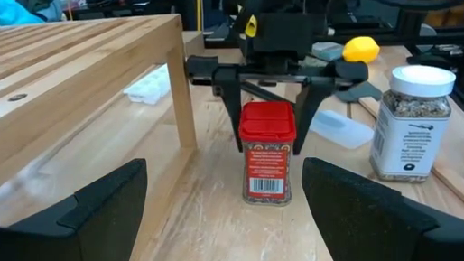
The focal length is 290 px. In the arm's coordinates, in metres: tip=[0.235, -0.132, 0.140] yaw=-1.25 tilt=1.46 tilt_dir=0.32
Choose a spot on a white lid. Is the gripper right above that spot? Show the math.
White lid: at (418, 80)
Where the gripper would land: below the image
Gap right in the image ≈ 0.178 m
Gap up in the image ≈ 0.141 m
Image right, in the arm's axes = (cos(yaw), sin(yaw)) = (cos(-1.25), sin(-1.25)) = (0.315, -0.949)
Image up, in the arm's axes = (-sin(yaw), cos(yaw)) = (0.949, 0.315)
Move = gap right × image right + gap up × image up = 0.178 × (0.315, -0.949) + 0.141 × (0.949, 0.315) = (0.190, -0.125) m
Target = tip + move = (0.235, -0.132) + (0.190, -0.125) = (0.425, -0.257) m
Length of the move = √(0.190² + (-0.125)²) = 0.227 m
Lined up (within 0.02 m)? 0.227 ≥ 0.02, so no
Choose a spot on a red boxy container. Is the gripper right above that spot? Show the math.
Red boxy container: at (267, 132)
Where the gripper would land: below the image
Gap right in the image ≈ 0.052 m
Gap up in the image ≈ 0.131 m
Image right, in the arm's axes = (cos(yaw), sin(yaw)) = (cos(-1.25), sin(-1.25)) = (0.315, -0.949)
Image up, in the arm's axes = (-sin(yaw), cos(yaw)) = (0.949, 0.315)
Move = gap right × image right + gap up × image up = 0.052 × (0.315, -0.949) + 0.131 × (0.949, 0.315) = (0.141, -0.008) m
Target = tip + move = (0.235, -0.132) + (0.141, -0.008) = (0.376, -0.140) m
Length of the move = √(0.141² + (-0.008)²) = 0.141 m
Lined up (within 0.02 m)? 0.141 ≥ 0.02, so no
